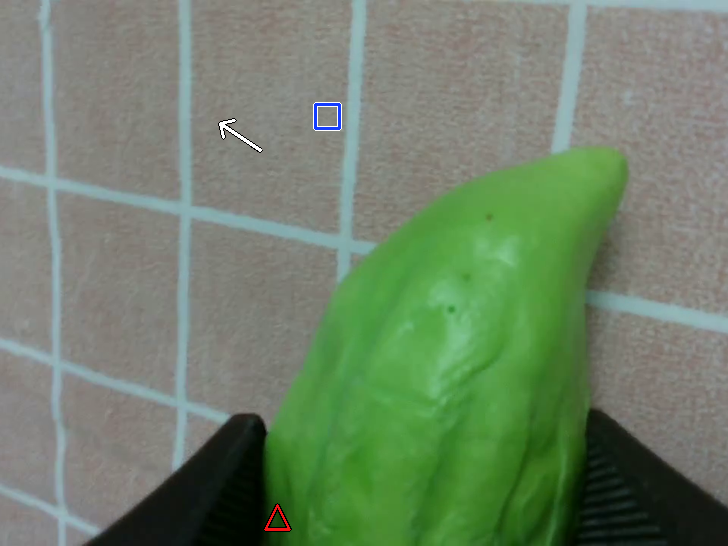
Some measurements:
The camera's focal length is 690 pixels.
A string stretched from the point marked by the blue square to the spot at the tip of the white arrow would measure 2.9cm.
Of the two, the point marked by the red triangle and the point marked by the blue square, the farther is the point marked by the blue square.
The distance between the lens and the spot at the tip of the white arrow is 16.6cm.
